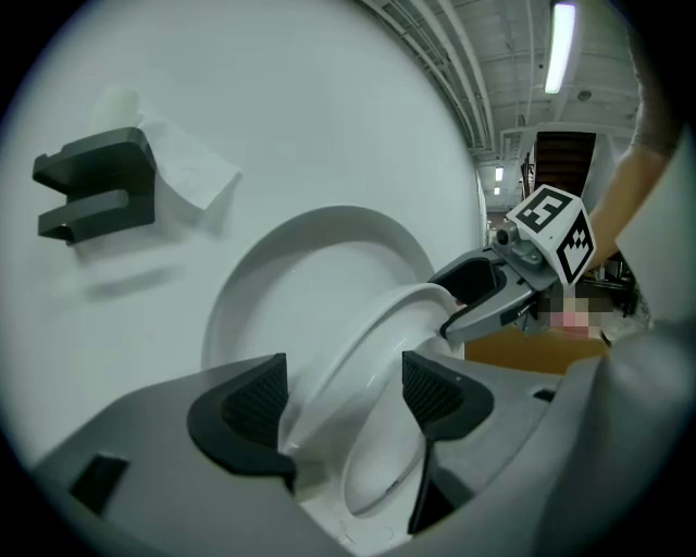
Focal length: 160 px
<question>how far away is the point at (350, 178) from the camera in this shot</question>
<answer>397mm</answer>
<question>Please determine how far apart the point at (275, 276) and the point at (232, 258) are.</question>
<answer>159mm</answer>
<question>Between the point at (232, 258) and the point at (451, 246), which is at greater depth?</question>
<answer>The point at (451, 246)</answer>
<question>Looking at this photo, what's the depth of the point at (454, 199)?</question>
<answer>1095mm</answer>
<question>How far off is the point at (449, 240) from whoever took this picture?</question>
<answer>1020mm</answer>
